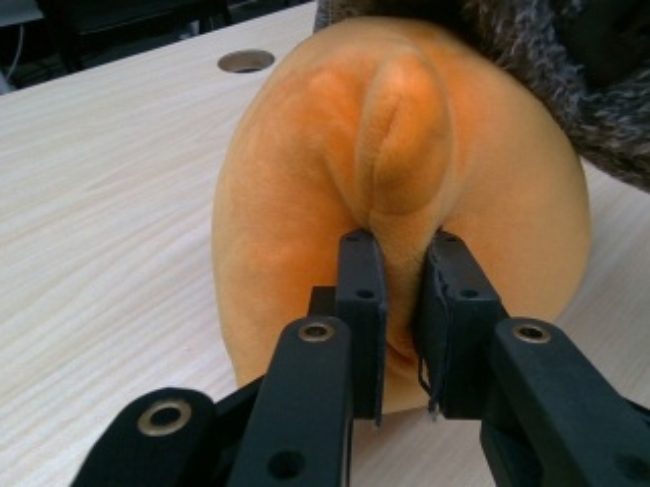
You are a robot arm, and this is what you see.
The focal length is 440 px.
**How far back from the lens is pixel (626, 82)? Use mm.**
~105 millimeters.

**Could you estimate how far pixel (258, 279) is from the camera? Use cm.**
~10.7 centimeters.

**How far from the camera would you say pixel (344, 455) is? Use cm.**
~5.1 centimeters.

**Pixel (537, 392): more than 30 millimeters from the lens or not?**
Yes.

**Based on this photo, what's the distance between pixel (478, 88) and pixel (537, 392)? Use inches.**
~2.6 inches.

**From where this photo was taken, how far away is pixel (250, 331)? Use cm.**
~11.6 centimeters.

